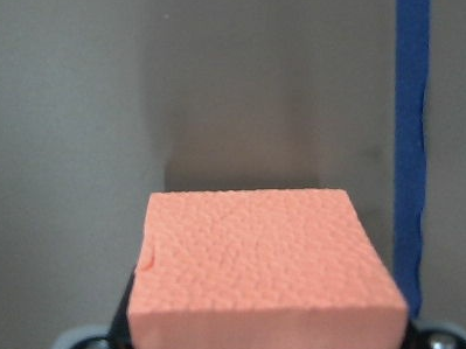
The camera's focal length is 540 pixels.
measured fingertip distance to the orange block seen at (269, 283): 4.5 centimetres
